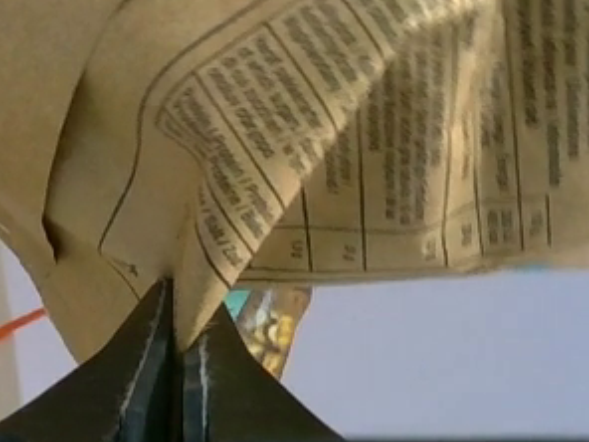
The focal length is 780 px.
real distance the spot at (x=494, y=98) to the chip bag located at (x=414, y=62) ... 2 cm.
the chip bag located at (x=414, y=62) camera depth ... 12 cm.
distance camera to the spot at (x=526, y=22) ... 12 cm.
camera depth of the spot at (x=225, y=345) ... 11 cm.
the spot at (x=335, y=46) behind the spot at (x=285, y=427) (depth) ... 3 cm.
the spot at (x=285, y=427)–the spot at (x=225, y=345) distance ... 3 cm.
